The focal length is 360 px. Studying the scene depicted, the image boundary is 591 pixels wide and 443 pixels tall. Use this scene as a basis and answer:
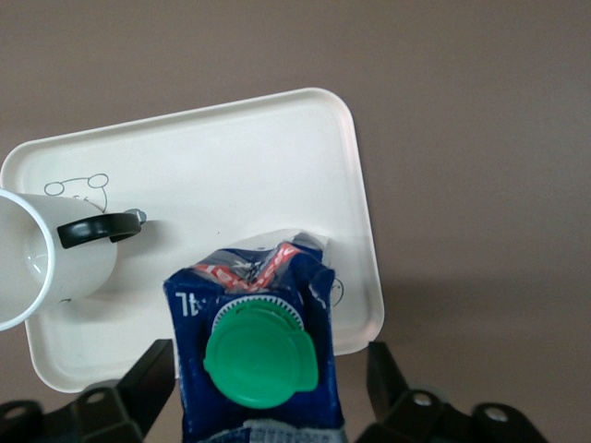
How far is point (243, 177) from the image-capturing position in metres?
0.307

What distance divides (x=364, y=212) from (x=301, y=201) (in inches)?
2.10

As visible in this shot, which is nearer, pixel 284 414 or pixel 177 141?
pixel 284 414

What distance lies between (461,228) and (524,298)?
0.079 meters

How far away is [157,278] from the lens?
0.314 metres

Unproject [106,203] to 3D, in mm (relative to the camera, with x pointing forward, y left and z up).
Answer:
(316, 170, 17)

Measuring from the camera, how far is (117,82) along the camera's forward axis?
1.031 feet

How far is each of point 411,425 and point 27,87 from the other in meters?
0.396

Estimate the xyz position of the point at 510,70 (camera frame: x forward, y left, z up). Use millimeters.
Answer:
(294, -176, 127)

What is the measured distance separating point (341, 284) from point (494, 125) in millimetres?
185

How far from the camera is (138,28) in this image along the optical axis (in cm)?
31.3

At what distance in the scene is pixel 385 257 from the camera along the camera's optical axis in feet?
0.992

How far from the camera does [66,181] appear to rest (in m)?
0.318

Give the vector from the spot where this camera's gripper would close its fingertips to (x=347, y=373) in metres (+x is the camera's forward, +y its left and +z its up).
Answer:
(0.142, -0.054, -0.069)

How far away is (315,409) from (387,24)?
0.993 feet

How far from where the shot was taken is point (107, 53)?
1.032ft

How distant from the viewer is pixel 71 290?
0.861 feet

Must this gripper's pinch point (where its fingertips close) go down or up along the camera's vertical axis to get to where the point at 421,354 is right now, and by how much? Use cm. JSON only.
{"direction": "down", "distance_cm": 5.2}

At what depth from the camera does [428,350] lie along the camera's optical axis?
0.301 meters

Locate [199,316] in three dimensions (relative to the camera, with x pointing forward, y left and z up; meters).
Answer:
(0.118, 0.033, -0.031)

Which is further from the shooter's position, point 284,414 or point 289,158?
point 289,158

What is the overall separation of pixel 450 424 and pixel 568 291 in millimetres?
263

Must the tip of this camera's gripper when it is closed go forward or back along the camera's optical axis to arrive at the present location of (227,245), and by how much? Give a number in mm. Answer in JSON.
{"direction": "forward", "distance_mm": 145}

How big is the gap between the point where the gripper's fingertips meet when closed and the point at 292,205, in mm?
160

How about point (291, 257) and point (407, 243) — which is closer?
point (291, 257)
